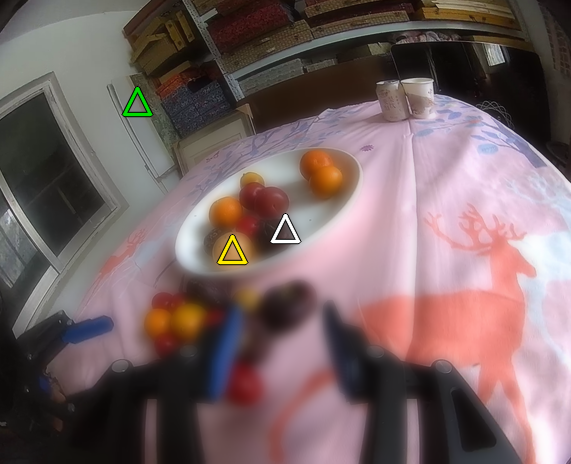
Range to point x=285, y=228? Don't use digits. two hundred thirty-two millimetres
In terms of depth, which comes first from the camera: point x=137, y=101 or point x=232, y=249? point x=232, y=249
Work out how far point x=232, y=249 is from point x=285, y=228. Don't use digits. fifty-seven millimetres
